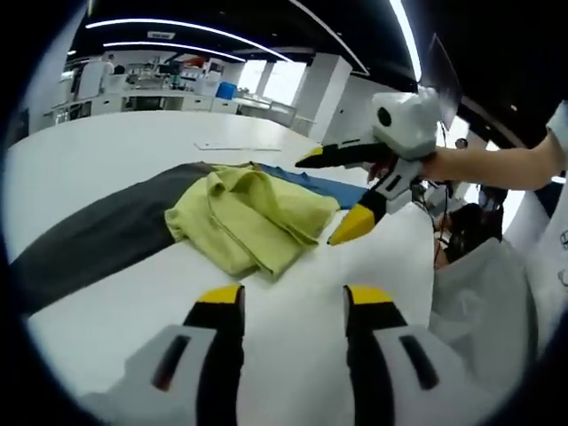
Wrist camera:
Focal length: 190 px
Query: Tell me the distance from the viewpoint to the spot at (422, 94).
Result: Estimated at 133 millimeters.
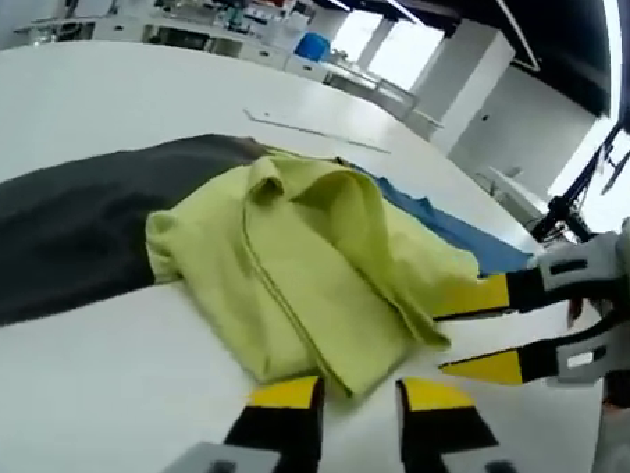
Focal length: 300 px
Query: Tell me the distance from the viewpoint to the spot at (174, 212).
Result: Estimated at 166 millimeters.
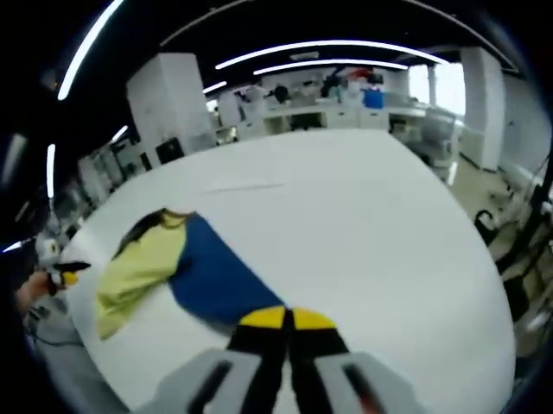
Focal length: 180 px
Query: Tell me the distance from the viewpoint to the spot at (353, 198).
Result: Estimated at 365 millimeters.
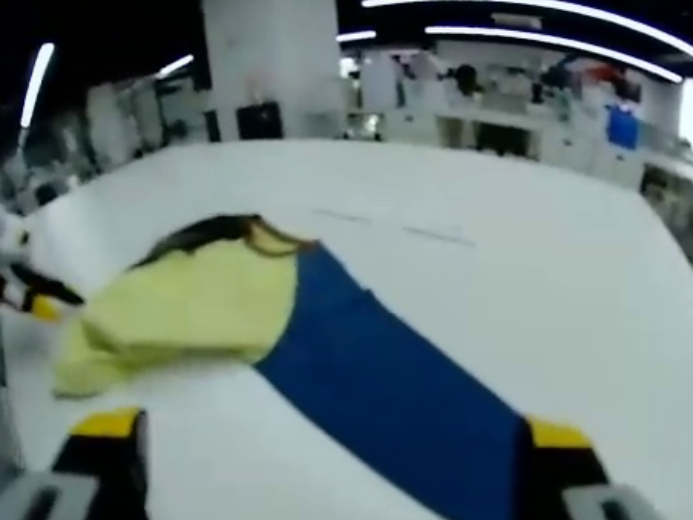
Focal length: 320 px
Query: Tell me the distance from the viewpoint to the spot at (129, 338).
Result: Estimated at 254 millimeters.
